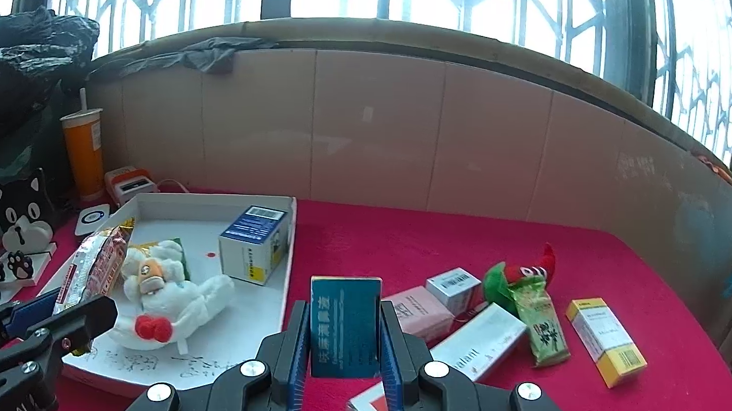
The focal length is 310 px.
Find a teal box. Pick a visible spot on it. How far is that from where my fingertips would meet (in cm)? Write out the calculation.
Where the fingertips would meet: pixel (341, 314), depth: about 12.9 cm
Teal box: pixel (345, 320), depth: about 10.4 cm
Ahead = object depth - fingertip depth = 10.4 - 12.9 = -2.5 cm
Right of the fingertips: about 0.1 cm
Down from the fingertips: about -0.5 cm
Distance = sqrt(ahead^2 + right^2 + down^2) = sqrt((-2.5)^2 + 0.1^2 + (-0.5)^2) = 2.6 cm
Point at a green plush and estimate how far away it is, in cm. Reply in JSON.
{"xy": [516, 279], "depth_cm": 27.6}
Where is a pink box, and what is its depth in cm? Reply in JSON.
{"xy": [418, 312], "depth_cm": 25.7}
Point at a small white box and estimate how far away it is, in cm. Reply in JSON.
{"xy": [453, 287], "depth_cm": 28.4}
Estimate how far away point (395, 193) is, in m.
0.511
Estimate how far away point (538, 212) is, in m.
0.496
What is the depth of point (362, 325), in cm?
10.4
